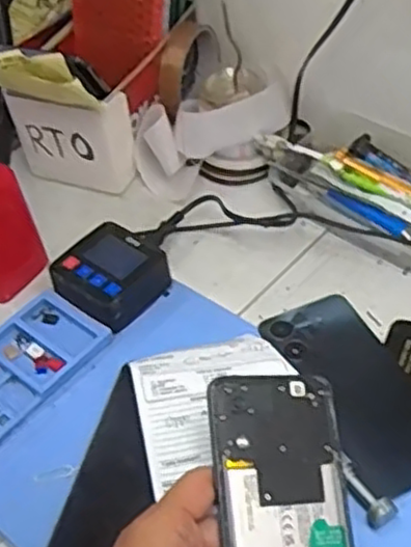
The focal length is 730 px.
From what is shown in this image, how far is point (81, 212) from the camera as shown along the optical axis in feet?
2.216

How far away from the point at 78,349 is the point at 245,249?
16.4 cm

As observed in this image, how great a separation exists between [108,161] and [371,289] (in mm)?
253

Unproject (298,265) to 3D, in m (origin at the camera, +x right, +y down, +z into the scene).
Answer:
(0.074, -0.006, 0.582)

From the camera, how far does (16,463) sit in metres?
0.469

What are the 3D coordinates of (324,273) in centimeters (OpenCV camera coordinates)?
(9.3, 0.0, 56.9)

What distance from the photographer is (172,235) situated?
0.601 metres

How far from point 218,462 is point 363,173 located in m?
0.304

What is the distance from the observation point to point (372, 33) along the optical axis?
622mm

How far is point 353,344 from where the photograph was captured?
20.44 inches

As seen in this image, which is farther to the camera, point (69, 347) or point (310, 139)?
point (310, 139)

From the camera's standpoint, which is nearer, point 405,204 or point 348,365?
point 348,365

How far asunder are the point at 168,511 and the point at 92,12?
46.2cm

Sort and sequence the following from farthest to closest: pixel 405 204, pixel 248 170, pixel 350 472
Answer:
1. pixel 248 170
2. pixel 405 204
3. pixel 350 472

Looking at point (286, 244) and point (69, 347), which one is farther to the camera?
point (286, 244)

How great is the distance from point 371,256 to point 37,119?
302mm

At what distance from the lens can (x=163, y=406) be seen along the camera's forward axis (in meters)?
0.442

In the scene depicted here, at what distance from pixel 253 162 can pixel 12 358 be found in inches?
10.56

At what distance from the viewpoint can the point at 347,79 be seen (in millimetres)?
640

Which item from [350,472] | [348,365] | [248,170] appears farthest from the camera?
[248,170]

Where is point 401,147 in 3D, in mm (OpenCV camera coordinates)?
(174, -111, 655)

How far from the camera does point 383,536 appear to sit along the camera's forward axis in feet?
1.369

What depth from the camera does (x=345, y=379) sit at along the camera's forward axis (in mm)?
502
